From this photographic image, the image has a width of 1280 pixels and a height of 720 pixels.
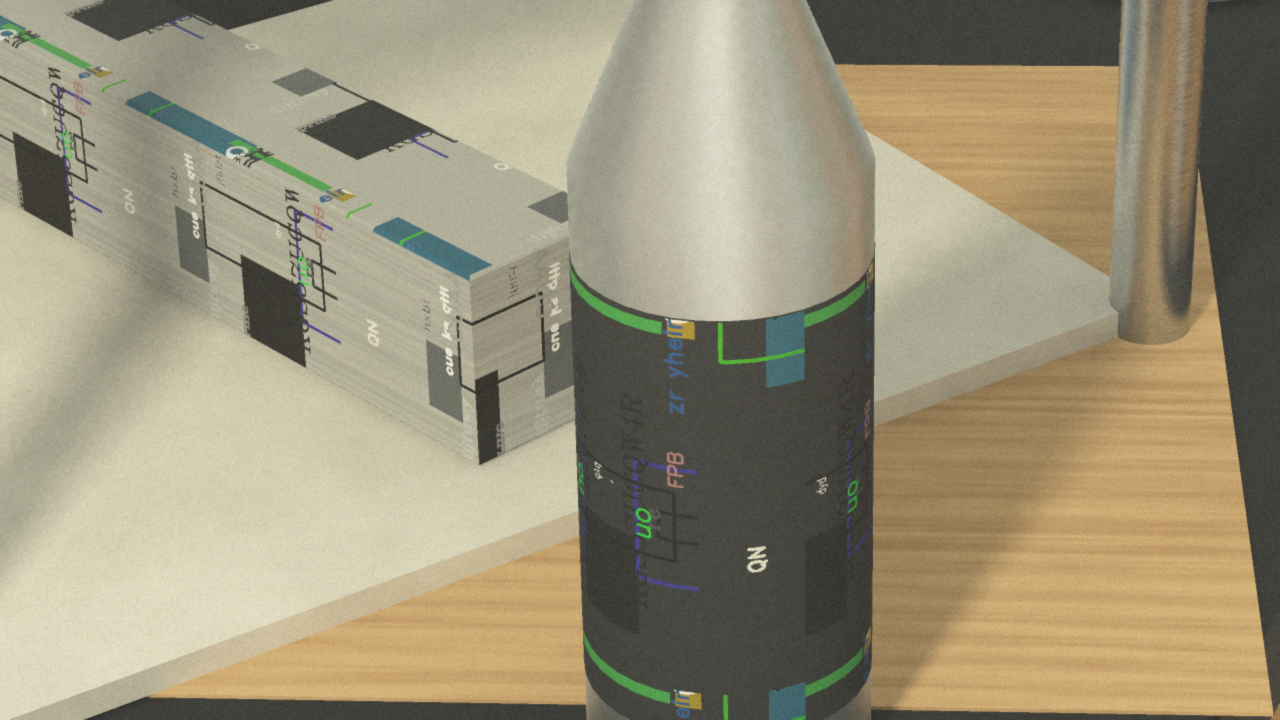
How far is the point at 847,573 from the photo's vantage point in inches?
27.07

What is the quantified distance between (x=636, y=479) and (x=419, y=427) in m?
0.14

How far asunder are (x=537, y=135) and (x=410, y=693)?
0.23m

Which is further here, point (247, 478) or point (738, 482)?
point (247, 478)

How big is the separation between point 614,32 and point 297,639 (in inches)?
10.65

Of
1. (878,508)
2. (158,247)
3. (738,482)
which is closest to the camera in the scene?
(738,482)

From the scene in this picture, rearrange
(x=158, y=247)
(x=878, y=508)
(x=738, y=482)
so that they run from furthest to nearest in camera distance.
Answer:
(x=158, y=247) > (x=878, y=508) > (x=738, y=482)

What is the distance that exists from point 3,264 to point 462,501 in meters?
0.15

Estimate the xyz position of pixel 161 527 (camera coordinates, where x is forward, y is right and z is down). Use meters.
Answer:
(0.777, -0.096, 0.034)

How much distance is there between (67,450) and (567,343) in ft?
0.35

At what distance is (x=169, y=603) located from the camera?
75.2 centimetres

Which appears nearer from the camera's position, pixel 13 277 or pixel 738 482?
pixel 738 482

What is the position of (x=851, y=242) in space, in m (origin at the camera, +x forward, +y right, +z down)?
(0.656, 0.036, -0.020)

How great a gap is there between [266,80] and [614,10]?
157 mm

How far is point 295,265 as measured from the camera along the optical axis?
0.82 metres

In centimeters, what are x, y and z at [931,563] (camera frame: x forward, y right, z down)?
(76.9, 5.8, 4.0)

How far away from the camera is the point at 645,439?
0.67 metres

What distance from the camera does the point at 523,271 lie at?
30.79 inches

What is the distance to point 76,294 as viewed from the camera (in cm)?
86.3

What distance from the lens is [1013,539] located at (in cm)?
77.7

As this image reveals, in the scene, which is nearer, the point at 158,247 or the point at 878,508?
the point at 878,508

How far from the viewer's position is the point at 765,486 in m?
0.67

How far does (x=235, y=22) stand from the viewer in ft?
3.29
